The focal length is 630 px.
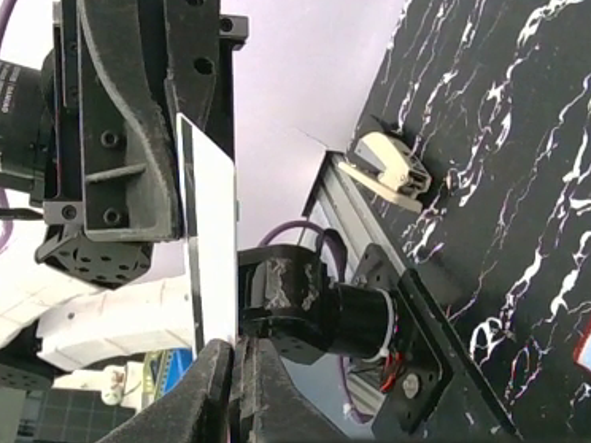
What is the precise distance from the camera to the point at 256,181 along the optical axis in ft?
2.565

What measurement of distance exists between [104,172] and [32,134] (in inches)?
3.41

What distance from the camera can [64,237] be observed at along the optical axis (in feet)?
1.216

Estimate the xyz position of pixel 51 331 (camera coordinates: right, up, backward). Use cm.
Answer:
(-21.1, -9.5, -52.6)

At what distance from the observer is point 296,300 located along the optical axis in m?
0.472

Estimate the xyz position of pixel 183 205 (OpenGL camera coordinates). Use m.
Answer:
(-0.032, 0.004, -0.181)

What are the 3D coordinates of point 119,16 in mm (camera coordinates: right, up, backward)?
(-65, 75, -233)

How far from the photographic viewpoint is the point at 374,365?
554 mm

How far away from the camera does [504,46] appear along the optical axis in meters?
0.489

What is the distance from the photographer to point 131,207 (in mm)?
236

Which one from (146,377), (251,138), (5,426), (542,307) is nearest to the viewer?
(542,307)

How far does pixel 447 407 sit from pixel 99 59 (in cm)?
34.7

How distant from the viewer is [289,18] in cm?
69.7

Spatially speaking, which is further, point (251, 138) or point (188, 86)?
point (251, 138)

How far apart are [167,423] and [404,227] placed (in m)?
0.500

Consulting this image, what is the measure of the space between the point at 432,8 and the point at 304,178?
0.255 meters

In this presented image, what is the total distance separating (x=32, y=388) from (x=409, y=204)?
1.258 feet

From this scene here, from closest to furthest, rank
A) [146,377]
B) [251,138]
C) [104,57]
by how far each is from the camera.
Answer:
[104,57], [251,138], [146,377]

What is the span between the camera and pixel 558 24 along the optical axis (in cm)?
43.3

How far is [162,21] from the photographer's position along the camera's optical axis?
24.6 centimetres

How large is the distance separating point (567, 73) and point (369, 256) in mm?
258

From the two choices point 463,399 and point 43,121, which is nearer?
point 43,121

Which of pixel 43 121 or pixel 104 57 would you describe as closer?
pixel 104 57
